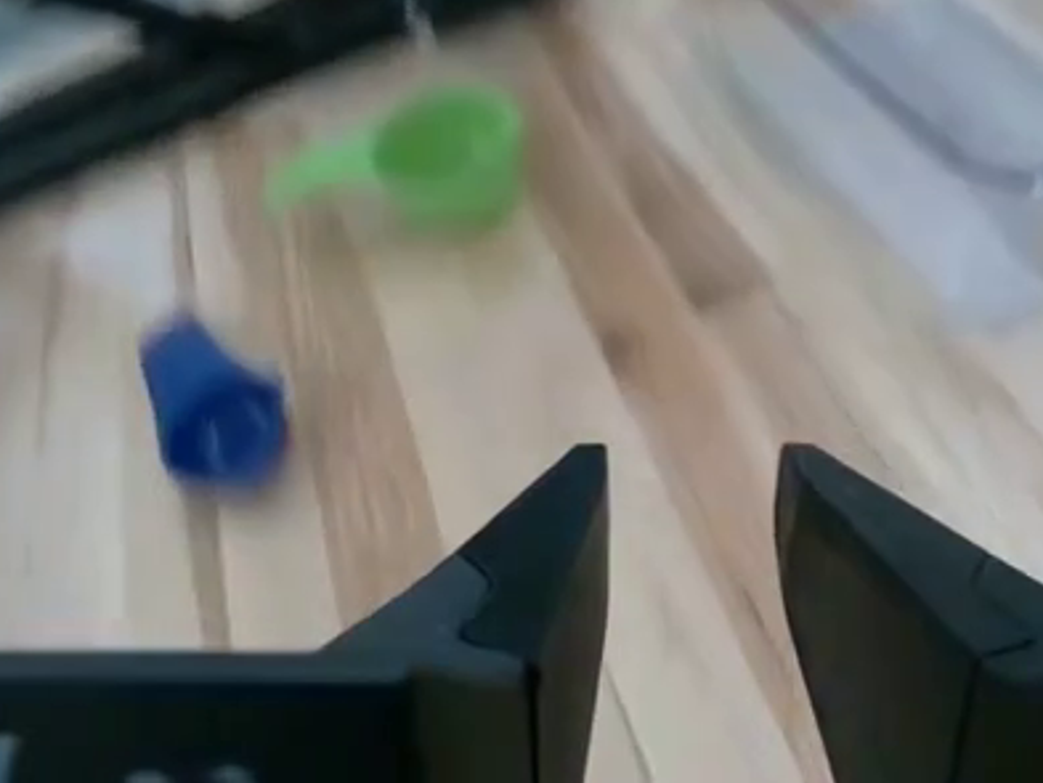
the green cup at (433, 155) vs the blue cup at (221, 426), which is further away green cup
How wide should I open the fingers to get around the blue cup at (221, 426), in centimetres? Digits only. 5.3
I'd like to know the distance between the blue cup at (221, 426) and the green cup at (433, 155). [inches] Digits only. 6.7
